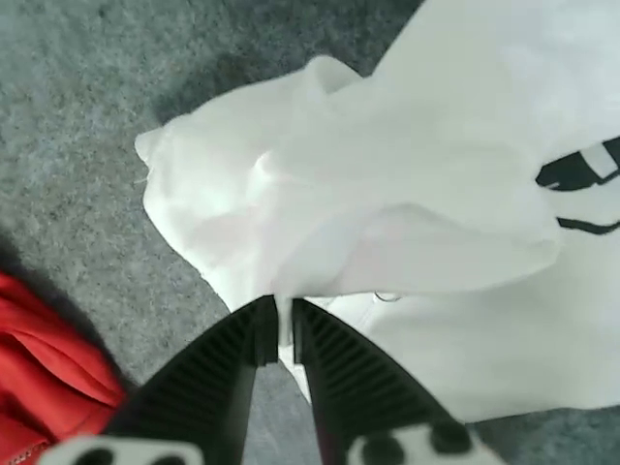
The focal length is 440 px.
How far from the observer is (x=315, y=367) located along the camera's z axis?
0.102 metres

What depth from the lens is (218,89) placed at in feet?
0.583

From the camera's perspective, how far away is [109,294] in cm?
21.1

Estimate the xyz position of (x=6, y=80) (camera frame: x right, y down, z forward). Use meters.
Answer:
(-0.123, -0.062, 0.177)

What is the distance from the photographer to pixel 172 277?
207 mm

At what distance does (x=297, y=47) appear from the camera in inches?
6.77

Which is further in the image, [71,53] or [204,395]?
[71,53]

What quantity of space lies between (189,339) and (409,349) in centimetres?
10.8

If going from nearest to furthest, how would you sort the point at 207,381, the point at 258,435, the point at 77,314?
the point at 207,381
the point at 77,314
the point at 258,435

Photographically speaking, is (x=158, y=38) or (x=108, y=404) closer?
(x=158, y=38)

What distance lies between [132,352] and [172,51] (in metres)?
0.145

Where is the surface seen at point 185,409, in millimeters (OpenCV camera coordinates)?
(-24, 34, 86)

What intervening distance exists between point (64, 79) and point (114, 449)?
0.522ft

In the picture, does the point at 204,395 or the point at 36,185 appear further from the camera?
the point at 36,185

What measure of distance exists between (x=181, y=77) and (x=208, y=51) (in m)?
0.015

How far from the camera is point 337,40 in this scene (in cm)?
17.1

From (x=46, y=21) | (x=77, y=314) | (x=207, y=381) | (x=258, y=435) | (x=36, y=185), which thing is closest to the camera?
(x=207, y=381)

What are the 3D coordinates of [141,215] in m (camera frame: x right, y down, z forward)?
(-0.075, -0.008, 0.196)

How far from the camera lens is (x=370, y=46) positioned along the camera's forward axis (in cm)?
17.1

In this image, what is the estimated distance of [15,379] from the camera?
202mm

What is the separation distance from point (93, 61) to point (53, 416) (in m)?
0.161

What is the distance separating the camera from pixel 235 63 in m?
0.174

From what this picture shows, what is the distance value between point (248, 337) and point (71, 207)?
130mm
